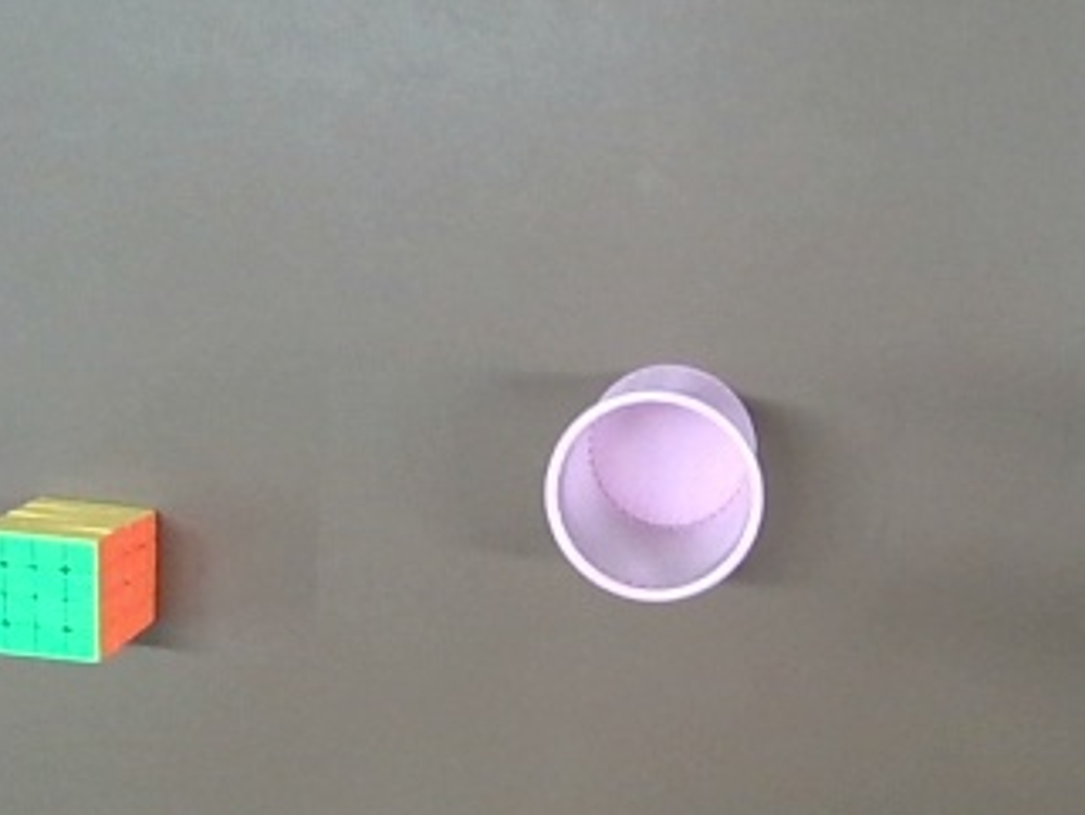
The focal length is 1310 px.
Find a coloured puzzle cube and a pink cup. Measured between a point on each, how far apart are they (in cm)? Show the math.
Coloured puzzle cube: at (65, 569), depth: about 59.5 cm
Pink cup: at (654, 485), depth: about 62.9 cm
Difference in the image plane: about 27.0 cm
Depth difference = 62.9 - 59.5 = 3.4 cm
Total distance = sqrt(difference in the image plane^2 + depth difference^2) = sqrt(27.0^2 + 3.4^2) = 27.2 cm
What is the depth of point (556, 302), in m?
0.624
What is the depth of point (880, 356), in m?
0.622
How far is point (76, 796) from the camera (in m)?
0.685
